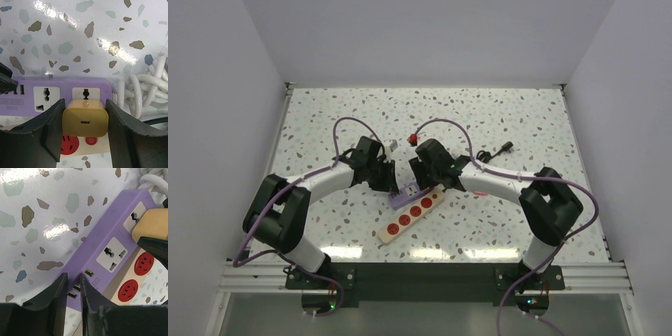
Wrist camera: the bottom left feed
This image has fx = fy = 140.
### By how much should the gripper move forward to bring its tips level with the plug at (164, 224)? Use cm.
2.2 centimeters

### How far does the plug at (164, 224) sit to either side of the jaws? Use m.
0.085 meters to the right

